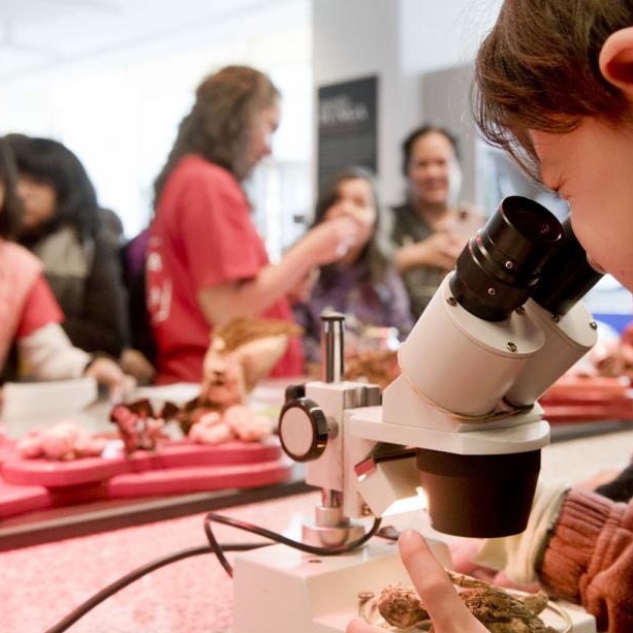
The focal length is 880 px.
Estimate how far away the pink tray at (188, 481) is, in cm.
119.7
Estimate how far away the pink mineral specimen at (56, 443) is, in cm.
115.9
